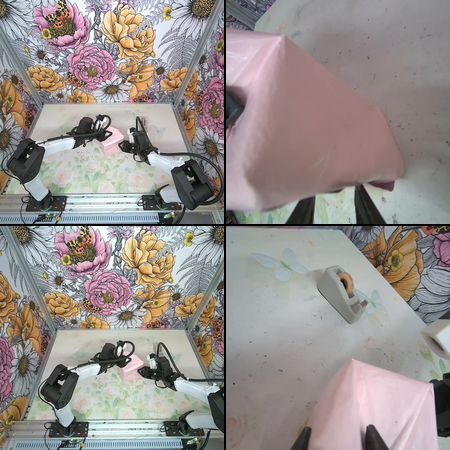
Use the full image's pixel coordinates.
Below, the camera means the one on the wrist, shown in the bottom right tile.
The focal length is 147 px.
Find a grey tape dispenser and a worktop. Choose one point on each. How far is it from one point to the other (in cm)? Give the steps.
Grey tape dispenser: pixel (343, 293), depth ≈ 31.2 cm
Worktop: pixel (226, 343), depth ≈ 20.5 cm
Gap across the image ≈ 19.7 cm
Depth gap = 31.2 - 20.5 = 10.7 cm
Distance = √(gap across the image² + depth gap²) = √(19.7² + 10.7²) = 22.4 cm
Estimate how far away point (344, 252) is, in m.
0.482
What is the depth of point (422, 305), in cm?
56.4
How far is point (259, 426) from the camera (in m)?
0.179
